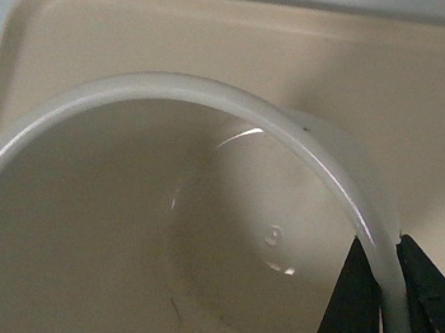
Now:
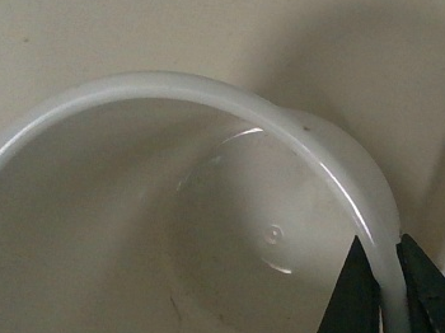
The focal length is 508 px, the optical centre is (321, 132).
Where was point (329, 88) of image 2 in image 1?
[434, 177]
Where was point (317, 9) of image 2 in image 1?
[413, 115]
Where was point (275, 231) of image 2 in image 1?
moved
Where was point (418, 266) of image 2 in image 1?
on the gripper
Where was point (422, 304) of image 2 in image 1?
on the gripper
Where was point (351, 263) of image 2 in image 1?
on the gripper
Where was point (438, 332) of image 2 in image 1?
on the gripper
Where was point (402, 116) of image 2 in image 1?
out of view
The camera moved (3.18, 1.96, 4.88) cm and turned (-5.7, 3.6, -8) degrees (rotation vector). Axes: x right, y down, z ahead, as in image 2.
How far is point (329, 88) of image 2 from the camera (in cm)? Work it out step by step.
Match in image 1: (434, 177)
Lens distortion: small
Corrected for the turn = (434, 177) rotated by (5.7, -3.6, 8) degrees = (397, 139)
Parallax in x = 397 - 329 = 68 px
Pixels from centre = 397 - 321 = 76 px
Depth = (focal length * move right - pixels from centre * move ahead) / parallax = (508 * 3.18 - 76 * 4.88) / 68 = (1615.44 - 370.88) / 68 = 1244.56 / 68 = 18.3 cm
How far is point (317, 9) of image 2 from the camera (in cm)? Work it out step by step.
Match in image 1: (413, 115)
Lens distortion: small
Corrected for the turn = (413, 115) rotated by (5.7, -3.6, 8) degrees = (386, 75)
Parallax in x = 386 - 317 = 69 px
Pixels from centre = 386 - 321 = 65 px
Depth = (focal length * move right - pixels from centre * move ahead) / parallax = (508 * 3.18 - 65 * 4.88) / 69 = (1615.44 - 317.2) / 69 = 1298.24 / 69 = 18.8 cm
